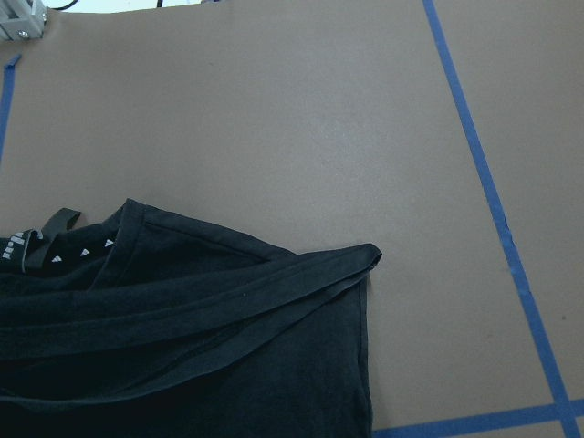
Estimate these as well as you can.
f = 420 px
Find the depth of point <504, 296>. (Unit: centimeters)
30.3

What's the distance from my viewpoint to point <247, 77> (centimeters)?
38.3

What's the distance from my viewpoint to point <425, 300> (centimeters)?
30.2

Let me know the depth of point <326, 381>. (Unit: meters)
0.278

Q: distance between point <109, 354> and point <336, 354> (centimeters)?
15.4

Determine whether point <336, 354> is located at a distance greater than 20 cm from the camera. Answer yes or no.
yes

